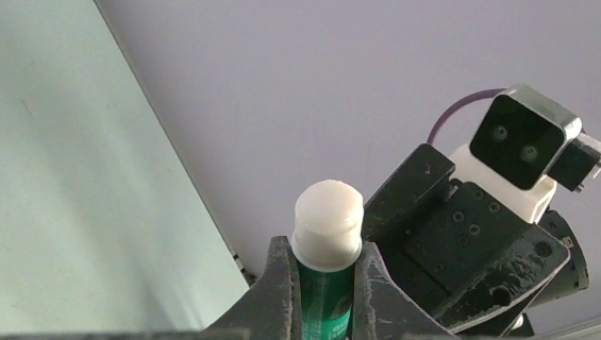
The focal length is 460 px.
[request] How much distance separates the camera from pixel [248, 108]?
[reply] 87.4 cm
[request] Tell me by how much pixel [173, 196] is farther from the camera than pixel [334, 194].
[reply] 65.9 cm
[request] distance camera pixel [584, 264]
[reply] 26.0 cm
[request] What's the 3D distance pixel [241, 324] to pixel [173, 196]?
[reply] 72.2 cm
